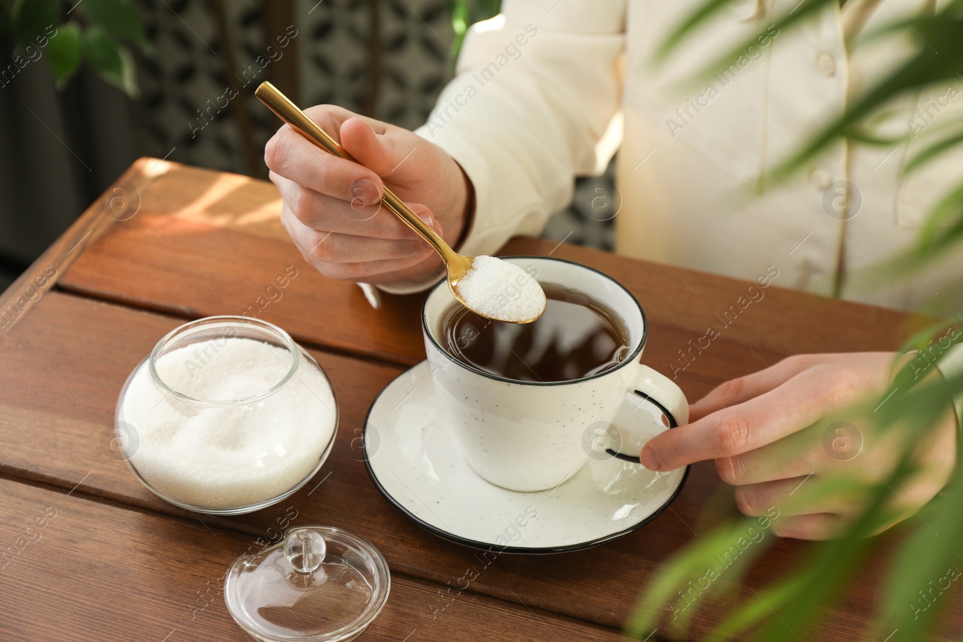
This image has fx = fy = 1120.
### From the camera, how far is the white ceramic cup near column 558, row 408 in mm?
about 474 mm

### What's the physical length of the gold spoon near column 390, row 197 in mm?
about 172 mm

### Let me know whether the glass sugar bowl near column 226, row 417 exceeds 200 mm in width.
no

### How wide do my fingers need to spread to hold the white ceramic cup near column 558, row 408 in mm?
about 107 mm

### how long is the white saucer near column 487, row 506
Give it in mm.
about 136 mm

